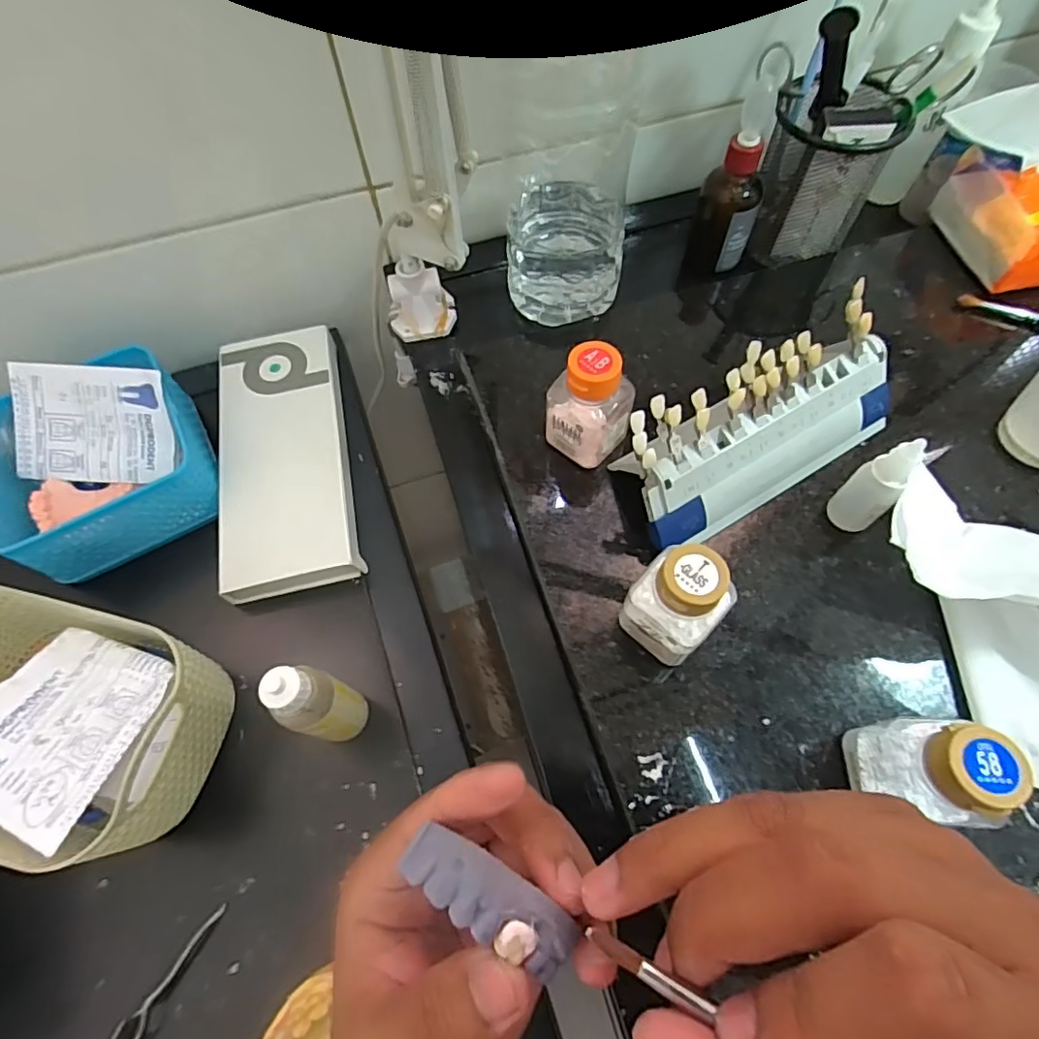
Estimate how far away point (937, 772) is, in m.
0.225
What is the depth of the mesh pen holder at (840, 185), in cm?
41.9
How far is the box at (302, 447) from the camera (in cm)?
42.9
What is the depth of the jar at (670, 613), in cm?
27.8
